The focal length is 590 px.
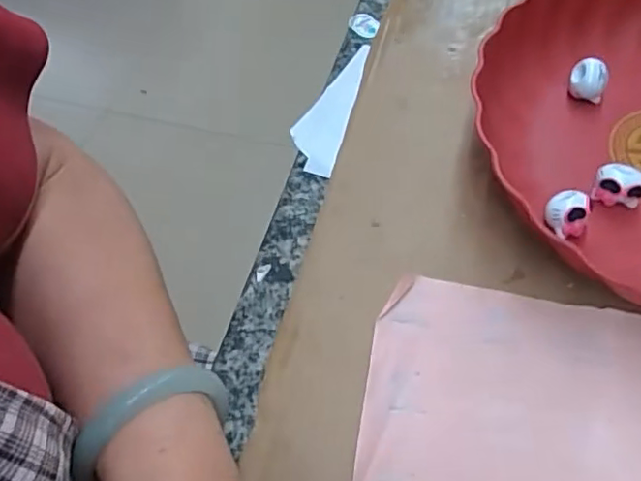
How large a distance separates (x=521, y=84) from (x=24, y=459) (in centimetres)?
32.2

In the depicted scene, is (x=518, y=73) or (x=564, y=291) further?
(x=518, y=73)

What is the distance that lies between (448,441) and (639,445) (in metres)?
0.084

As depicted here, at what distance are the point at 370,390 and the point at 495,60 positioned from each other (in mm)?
208

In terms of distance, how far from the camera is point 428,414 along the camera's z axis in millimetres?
286

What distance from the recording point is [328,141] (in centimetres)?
37.0

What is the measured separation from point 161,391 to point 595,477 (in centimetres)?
19.0

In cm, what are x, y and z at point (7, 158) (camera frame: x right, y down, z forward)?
(-13.3, -3.6, 25.4)

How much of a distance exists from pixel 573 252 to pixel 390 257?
0.095m

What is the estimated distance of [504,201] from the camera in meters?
0.341

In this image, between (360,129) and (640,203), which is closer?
(640,203)

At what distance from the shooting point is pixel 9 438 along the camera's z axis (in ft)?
0.621

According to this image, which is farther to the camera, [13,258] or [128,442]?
[13,258]

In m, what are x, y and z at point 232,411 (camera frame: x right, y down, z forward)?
(-0.042, 0.082, 0.302)

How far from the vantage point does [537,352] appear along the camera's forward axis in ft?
0.966

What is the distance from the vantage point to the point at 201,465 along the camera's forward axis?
8.99 inches

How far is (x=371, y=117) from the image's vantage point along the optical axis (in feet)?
1.227

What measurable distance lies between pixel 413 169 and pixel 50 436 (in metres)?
0.233

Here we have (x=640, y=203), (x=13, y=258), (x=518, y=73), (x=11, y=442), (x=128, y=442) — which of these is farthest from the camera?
(x=518, y=73)

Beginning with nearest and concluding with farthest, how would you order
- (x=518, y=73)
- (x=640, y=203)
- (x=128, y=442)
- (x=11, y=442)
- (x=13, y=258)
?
(x=11, y=442), (x=128, y=442), (x=13, y=258), (x=640, y=203), (x=518, y=73)

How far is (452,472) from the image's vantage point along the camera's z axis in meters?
0.272

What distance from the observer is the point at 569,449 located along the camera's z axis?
27.1 cm

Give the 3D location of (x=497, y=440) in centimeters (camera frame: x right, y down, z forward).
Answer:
(8.1, 9.0, 27.7)
